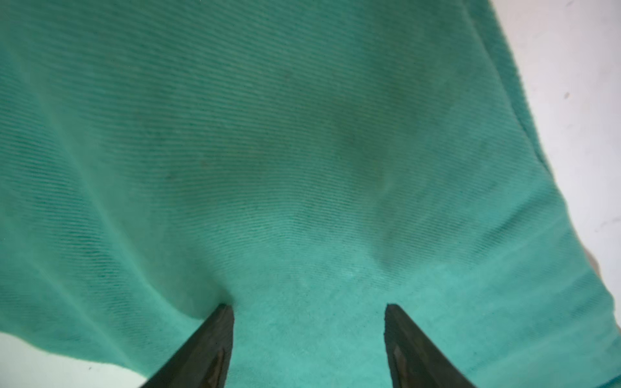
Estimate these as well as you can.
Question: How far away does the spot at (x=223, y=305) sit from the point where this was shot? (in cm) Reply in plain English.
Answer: Seen from the camera, the spot at (x=223, y=305) lies at a depth of 8.9 centimeters.

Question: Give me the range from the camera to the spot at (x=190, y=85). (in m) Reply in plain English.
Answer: The depth of the spot at (x=190, y=85) is 0.072 meters.

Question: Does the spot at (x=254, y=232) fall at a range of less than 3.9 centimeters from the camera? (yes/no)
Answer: no

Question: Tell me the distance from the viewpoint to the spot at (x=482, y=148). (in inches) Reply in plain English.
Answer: The distance from the camera to the spot at (x=482, y=148) is 3.6 inches.

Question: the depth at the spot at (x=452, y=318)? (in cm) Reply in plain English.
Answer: The spot at (x=452, y=318) lies at roughly 13.3 centimeters from the camera.

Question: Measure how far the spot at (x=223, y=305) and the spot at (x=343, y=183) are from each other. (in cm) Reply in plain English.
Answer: The estimated distance from the spot at (x=343, y=183) to the spot at (x=223, y=305) is 6.8 centimeters.

